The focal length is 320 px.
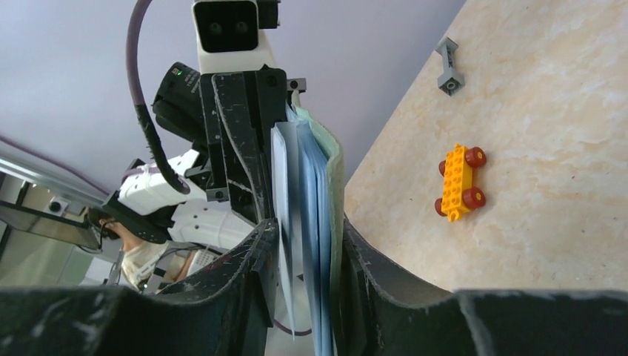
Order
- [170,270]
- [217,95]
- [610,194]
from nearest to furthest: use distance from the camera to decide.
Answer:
[217,95], [610,194], [170,270]

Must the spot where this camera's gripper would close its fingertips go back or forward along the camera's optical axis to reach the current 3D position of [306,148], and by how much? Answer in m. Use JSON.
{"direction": "back", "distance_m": 0.031}

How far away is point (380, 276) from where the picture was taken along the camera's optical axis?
8.1 cm

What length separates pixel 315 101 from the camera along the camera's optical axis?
2.563ft

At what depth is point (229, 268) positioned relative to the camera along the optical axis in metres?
0.087

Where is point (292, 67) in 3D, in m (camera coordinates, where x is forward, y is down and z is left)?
(0.744, -0.261, 0.050)

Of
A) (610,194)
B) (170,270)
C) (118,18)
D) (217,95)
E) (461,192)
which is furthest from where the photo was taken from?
(170,270)

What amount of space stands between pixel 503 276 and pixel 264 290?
0.333m

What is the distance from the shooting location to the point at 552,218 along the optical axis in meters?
0.325

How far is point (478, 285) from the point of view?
14.34 inches

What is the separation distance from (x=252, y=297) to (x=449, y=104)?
0.577 meters

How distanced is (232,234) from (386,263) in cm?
46.8

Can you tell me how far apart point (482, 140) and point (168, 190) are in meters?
0.450

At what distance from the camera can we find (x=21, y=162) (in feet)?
2.378

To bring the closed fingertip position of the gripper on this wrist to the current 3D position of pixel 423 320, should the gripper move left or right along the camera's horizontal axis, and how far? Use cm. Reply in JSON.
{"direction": "right", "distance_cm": 1.9}

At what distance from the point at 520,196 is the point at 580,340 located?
0.399 meters

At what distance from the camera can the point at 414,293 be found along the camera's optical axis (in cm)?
6.7

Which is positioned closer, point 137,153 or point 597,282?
point 597,282

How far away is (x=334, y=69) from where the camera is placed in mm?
759

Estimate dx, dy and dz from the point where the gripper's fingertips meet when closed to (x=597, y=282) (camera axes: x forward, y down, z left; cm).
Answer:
(12.1, 6.7, -24.5)

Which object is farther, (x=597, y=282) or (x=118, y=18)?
(x=118, y=18)

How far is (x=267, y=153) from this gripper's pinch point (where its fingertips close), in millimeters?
74

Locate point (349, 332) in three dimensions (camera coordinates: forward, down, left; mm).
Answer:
(99, 47, -11)

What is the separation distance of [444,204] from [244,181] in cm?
30.0

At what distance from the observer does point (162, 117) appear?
30.2cm

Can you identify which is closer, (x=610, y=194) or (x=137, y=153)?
(x=610, y=194)

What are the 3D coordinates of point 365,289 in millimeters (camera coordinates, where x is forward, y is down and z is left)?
(78, 27, -12)
